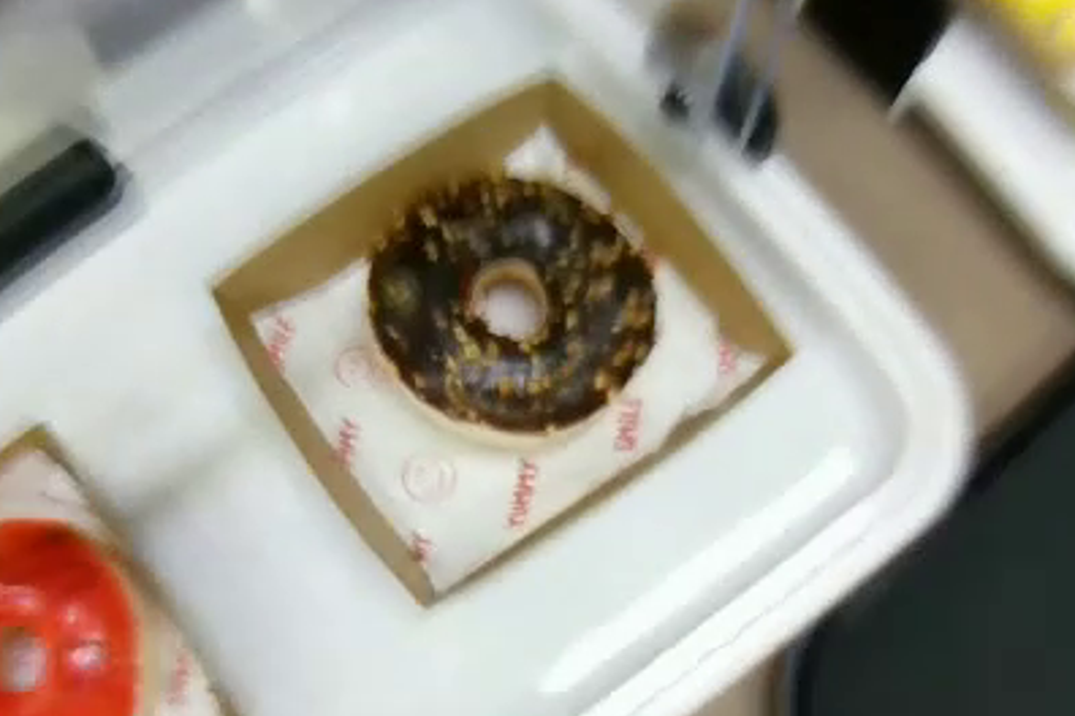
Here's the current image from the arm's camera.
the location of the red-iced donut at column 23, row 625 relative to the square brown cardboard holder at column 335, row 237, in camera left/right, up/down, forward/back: 9.9 cm to the left, 12.9 cm down and 2.6 cm back
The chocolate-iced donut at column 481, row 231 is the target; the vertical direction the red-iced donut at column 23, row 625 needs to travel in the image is up.
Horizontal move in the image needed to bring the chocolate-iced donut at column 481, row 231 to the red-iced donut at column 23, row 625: left.
